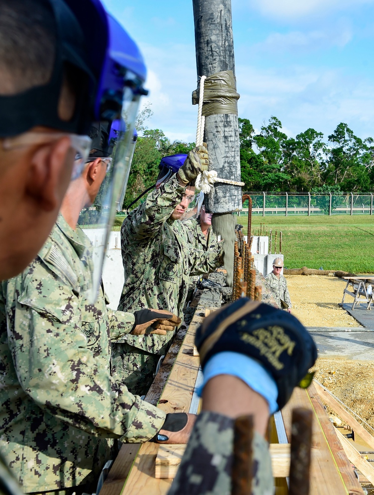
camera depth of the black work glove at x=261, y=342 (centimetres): 88
